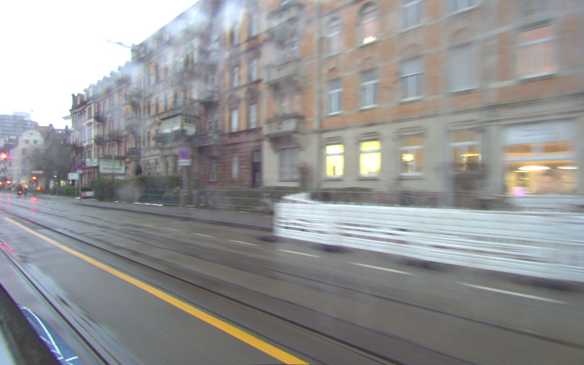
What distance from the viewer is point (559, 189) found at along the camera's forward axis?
229 inches

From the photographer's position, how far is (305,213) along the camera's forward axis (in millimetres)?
8096

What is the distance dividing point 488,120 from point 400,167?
179 inches

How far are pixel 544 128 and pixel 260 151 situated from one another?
18.5m

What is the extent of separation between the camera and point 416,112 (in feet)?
52.9

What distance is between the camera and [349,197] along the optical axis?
14955 millimetres

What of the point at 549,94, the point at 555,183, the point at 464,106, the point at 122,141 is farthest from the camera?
the point at 122,141

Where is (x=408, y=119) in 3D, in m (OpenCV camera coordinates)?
(6.51, -3.24, 16.35)

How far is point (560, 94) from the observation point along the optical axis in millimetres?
12187

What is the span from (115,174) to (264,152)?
19650 mm

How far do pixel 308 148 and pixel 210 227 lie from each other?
10.8 meters

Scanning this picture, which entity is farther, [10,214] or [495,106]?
[10,214]

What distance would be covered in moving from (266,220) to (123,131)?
126 feet

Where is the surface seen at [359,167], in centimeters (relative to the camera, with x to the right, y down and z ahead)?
(433, -80, 1833)

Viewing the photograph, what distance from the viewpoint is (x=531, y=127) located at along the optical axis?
13.0m

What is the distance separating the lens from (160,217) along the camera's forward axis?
15.5 meters

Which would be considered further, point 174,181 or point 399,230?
point 174,181

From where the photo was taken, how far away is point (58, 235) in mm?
9130

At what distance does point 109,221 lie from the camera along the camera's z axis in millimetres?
12924

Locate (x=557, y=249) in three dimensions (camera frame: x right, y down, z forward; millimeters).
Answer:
(4306, 1049, 4831)

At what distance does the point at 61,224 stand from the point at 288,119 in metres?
13.8

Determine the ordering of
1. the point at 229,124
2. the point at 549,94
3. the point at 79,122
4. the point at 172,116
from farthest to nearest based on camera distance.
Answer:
1. the point at 79,122
2. the point at 172,116
3. the point at 229,124
4. the point at 549,94

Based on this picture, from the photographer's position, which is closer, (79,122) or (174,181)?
(174,181)
